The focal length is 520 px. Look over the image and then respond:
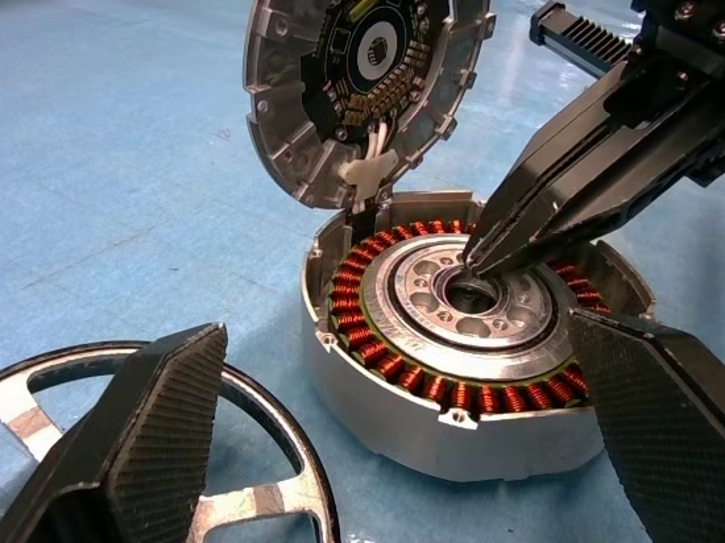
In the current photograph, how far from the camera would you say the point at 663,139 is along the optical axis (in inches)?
5.20

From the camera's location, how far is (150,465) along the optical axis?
2.70 inches

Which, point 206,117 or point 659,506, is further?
point 206,117

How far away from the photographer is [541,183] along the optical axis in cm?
13.8

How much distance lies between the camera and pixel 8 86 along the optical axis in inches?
10.82

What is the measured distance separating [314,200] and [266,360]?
0.053 metres

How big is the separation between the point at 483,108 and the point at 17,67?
27.2cm

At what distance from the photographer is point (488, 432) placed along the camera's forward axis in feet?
0.353

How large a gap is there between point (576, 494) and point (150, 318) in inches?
5.30

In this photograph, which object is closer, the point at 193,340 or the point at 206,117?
the point at 193,340

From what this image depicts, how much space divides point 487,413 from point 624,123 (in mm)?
85

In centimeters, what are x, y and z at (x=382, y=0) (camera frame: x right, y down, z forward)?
(0.5, -6.8, 12.8)

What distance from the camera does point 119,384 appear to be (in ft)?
0.238

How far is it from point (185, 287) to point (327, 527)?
103 mm

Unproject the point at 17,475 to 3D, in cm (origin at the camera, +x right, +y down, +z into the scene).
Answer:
(-8.4, 5.0, 12.3)

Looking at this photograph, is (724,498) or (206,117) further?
(206,117)

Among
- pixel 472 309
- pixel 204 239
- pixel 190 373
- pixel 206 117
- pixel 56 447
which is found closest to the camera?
pixel 56 447

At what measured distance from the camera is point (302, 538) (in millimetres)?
122

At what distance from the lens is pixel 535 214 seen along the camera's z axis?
0.443ft

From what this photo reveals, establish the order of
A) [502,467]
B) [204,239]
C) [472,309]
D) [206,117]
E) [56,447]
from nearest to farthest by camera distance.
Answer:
[56,447], [502,467], [472,309], [204,239], [206,117]

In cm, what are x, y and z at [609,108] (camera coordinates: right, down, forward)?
(6.6, -4.4, 13.9)

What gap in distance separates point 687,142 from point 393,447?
0.104 metres

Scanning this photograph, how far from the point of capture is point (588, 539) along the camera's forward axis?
0.128 metres
